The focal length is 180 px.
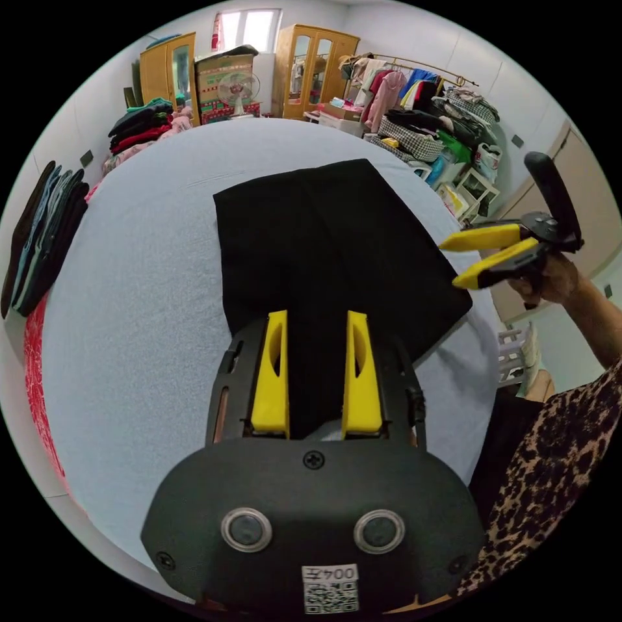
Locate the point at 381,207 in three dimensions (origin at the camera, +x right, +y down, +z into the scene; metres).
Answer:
(0.119, -0.179, 0.271)

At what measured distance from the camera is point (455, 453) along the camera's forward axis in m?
0.148

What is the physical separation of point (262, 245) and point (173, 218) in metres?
0.175

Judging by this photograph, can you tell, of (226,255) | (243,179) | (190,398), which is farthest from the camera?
(243,179)

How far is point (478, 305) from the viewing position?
0.241 m

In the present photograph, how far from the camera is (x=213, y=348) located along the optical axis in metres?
0.166

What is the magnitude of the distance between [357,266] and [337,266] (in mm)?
26

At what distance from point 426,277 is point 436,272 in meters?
0.026

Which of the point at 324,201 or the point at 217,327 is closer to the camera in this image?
the point at 217,327

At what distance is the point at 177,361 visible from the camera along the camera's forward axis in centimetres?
15.4

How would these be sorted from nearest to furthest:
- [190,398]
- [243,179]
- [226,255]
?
[190,398], [226,255], [243,179]

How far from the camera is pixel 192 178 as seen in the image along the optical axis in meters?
0.272

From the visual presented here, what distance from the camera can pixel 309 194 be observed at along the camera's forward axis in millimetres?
257

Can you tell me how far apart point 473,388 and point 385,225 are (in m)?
0.283

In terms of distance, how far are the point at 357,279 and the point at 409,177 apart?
0.421 meters

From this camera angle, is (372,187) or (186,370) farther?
(372,187)

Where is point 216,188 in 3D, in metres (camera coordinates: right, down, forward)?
(-0.168, -0.220, 0.260)

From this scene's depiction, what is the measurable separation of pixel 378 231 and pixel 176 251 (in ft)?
0.952

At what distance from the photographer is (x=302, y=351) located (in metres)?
0.181

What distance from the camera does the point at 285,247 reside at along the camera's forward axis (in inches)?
8.66

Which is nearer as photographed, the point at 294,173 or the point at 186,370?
the point at 186,370

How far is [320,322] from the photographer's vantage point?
0.193 metres
